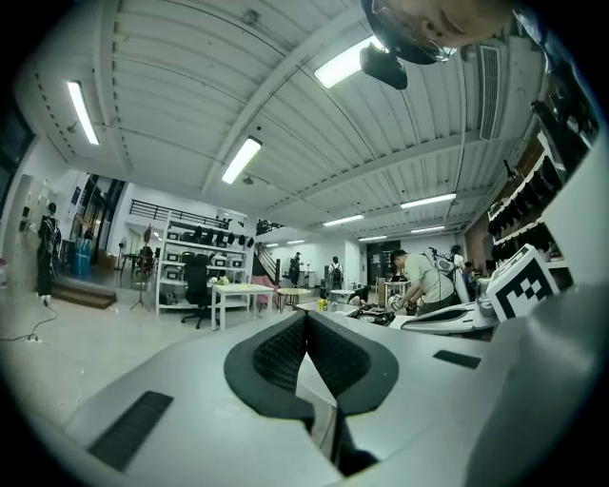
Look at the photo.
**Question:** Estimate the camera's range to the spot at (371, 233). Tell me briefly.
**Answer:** About 5.27m from the camera.

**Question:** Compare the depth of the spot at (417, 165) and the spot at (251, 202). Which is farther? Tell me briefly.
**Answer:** The spot at (251, 202) is farther.

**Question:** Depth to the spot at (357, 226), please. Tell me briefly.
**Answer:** I'd say 5.39m.

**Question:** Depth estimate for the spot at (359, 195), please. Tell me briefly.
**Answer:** 3.46m or so.

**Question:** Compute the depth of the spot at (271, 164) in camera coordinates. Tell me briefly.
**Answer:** 2.47m or so.

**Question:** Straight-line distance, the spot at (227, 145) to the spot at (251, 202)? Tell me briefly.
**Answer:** Best guess: 2.38m.

